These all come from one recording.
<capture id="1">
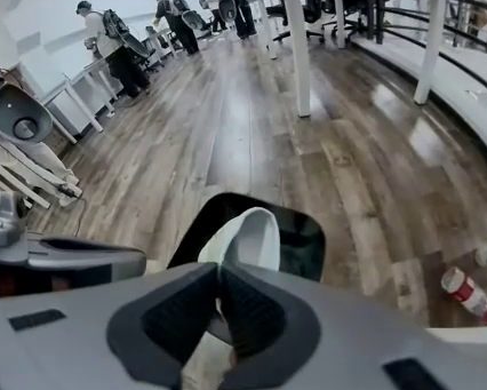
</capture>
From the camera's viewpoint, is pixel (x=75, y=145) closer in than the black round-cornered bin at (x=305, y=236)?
No.
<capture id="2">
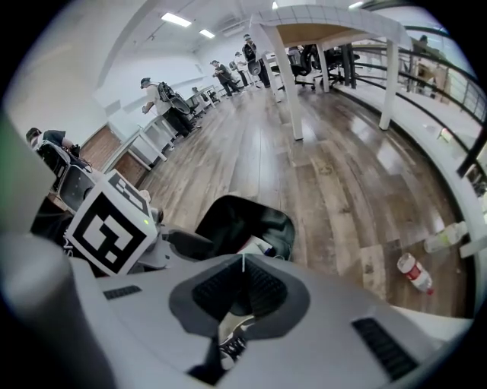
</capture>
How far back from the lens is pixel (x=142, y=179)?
Seen from the camera, pixel (x=142, y=179) lies at a depth of 196 centimetres.
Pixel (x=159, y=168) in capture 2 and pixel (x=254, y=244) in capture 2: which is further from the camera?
Of the two, pixel (x=159, y=168) in capture 2 and pixel (x=254, y=244) in capture 2, the farther is pixel (x=159, y=168) in capture 2.
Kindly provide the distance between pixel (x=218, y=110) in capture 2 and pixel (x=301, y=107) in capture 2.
From pixel (x=218, y=110) in capture 2 to pixel (x=301, y=107) in capture 2 it is 234 centimetres.
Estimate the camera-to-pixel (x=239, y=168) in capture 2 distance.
Pixel (x=239, y=168) in capture 2 is at a depth of 77 centimetres.
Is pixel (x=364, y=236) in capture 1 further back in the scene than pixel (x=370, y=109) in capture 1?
No.
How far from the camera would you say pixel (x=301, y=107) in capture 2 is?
Pixel (x=301, y=107) in capture 2 is at a depth of 99 centimetres.
